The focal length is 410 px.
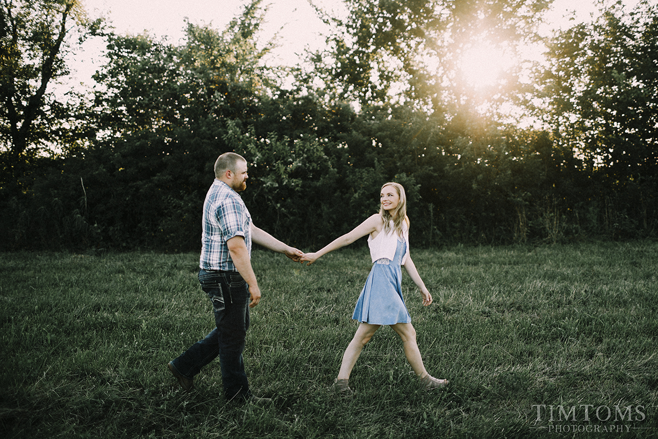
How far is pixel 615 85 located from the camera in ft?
44.4

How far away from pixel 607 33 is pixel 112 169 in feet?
58.4

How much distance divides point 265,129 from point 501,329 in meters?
10.3

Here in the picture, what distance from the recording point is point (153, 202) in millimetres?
13367

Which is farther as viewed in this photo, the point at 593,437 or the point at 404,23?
the point at 404,23

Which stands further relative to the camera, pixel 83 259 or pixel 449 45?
pixel 449 45

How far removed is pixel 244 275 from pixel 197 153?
1093 cm

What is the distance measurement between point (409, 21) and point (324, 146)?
31.9 ft

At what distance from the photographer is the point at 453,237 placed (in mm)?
13266

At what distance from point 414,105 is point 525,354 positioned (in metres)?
10.4

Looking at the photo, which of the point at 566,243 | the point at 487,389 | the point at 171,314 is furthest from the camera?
the point at 566,243

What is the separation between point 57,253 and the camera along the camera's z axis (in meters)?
11.7

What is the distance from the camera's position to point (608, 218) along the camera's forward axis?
13.4 meters

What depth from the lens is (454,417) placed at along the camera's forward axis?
10.7 ft

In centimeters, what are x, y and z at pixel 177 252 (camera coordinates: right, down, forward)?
(-468, 101, 1273)

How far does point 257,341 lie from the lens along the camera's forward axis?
465 cm

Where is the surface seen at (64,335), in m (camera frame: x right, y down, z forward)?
(-3.03, 1.32, 4.71)

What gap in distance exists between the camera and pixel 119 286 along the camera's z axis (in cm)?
715

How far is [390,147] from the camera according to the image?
43.0 feet

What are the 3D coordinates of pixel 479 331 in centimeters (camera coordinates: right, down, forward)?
(185, 138, 506)

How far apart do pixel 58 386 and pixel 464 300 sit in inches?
207

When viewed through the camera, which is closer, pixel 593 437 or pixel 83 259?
pixel 593 437

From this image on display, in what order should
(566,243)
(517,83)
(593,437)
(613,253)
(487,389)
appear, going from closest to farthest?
(593,437) < (487,389) < (613,253) < (566,243) < (517,83)
